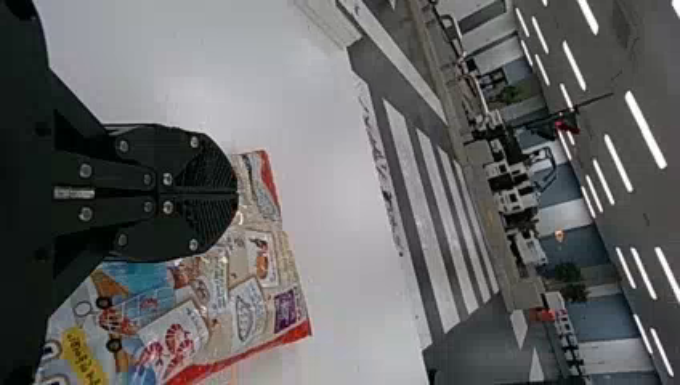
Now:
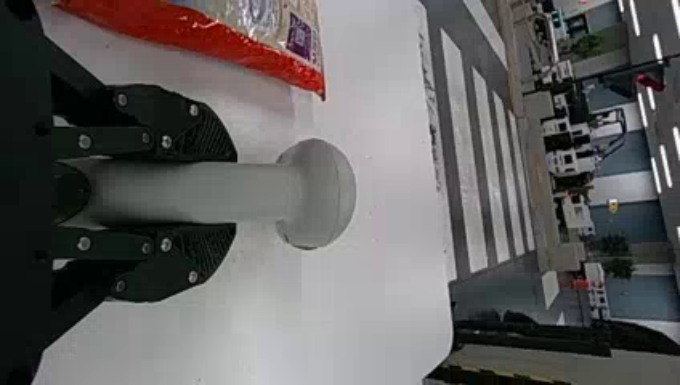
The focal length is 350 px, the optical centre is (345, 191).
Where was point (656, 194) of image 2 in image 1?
[592, 219]
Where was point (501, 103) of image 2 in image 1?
[446, 156]
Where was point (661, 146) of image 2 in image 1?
[587, 177]
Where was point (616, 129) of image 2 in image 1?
[547, 164]
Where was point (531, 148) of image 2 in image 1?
[479, 192]
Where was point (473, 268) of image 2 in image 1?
[446, 327]
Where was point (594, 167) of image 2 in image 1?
[536, 202]
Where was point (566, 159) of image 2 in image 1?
[511, 198]
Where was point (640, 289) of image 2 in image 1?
[597, 311]
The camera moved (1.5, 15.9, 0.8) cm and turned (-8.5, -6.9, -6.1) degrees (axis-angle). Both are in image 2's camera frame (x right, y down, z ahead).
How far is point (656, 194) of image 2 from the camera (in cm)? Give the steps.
Same point in image 1: (592, 219)
Lens distortion: small
With the camera's turn undone = (592, 219) rotated by (8.5, 6.9, 6.1) degrees = (657, 198)
Parallax in y = 198 - 194 = 4 px, too small to triangulate
Depth by eye ≈ 1150.6 cm
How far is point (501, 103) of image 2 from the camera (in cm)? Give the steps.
Same point in image 1: (446, 156)
Lens distortion: small
With the camera's turn undone = (446, 156) rotated by (8.5, 6.9, 6.1) degrees = (503, 114)
Parallax in y = 114 - 103 = 11 px
Pixels from centre = 114 - 191 = -77 px
Depth = (focal length * move down - pixels from centre * move ahead) / parallax = (350 * 15.9 - (-77) * 0.8) / 11 = (5565 - (-61.6)) / 11 = 5626.6 / 11 = 511.5 cm
